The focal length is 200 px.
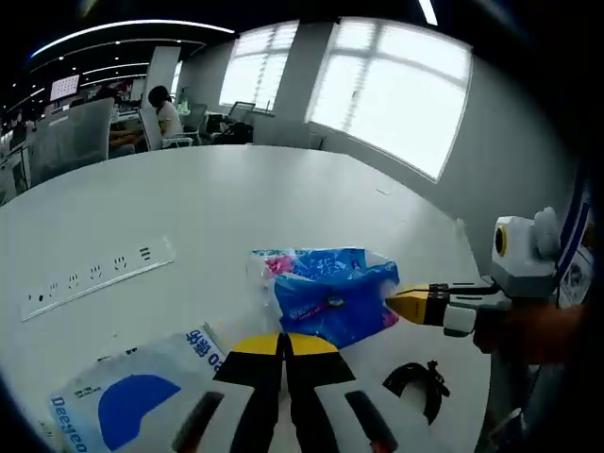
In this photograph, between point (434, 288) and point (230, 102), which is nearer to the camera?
point (434, 288)

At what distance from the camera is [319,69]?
1870 millimetres

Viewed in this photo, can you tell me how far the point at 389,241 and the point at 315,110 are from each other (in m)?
2.51

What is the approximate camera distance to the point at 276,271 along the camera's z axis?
0.12 m

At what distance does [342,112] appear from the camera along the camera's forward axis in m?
2.01

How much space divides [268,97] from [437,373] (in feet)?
11.29

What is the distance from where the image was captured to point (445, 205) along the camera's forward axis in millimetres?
1480

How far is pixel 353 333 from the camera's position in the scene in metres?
0.11

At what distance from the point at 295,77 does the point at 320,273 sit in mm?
2995

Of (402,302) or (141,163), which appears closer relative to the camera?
(402,302)

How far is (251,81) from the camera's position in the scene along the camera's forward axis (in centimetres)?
266.2

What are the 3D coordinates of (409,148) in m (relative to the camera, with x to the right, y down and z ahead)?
(1.143, -0.882, 1.617)

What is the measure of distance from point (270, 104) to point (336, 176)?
2.74 metres

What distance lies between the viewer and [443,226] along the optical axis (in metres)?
0.59

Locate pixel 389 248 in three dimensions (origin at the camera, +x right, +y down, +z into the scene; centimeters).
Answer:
(19.1, 2.4, 37.2)

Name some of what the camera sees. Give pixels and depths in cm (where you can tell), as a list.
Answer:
- blue tissue pack [328,294]: 11.5 cm
- white wipes pack [132,401]

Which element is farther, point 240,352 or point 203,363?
point 203,363

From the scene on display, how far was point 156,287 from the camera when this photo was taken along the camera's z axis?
19.4 centimetres
